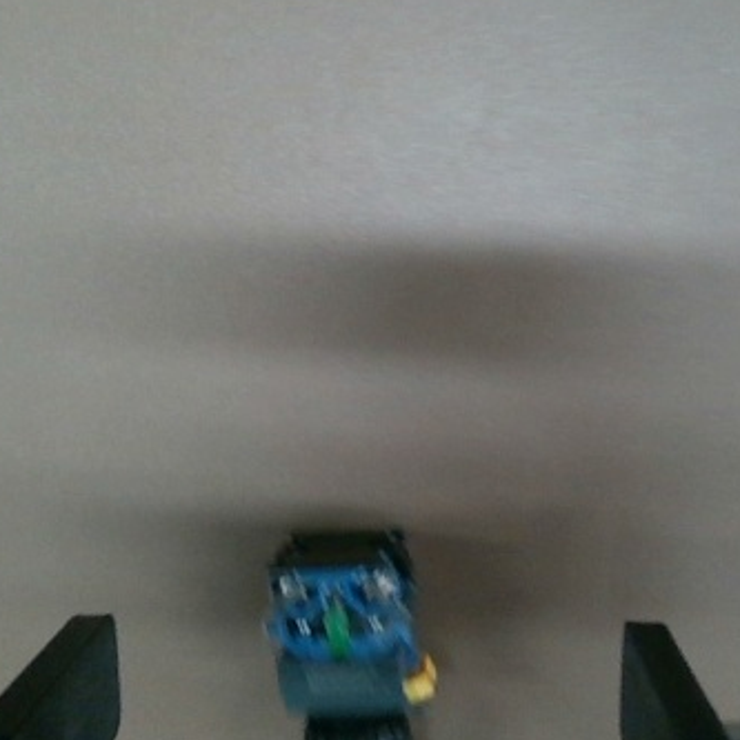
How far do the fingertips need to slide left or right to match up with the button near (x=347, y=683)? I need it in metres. Close to 0.010 metres left.
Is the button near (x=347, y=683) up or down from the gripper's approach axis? It's down in the gripper's frame.
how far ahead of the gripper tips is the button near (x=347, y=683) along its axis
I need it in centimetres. 4.5 centimetres or so.
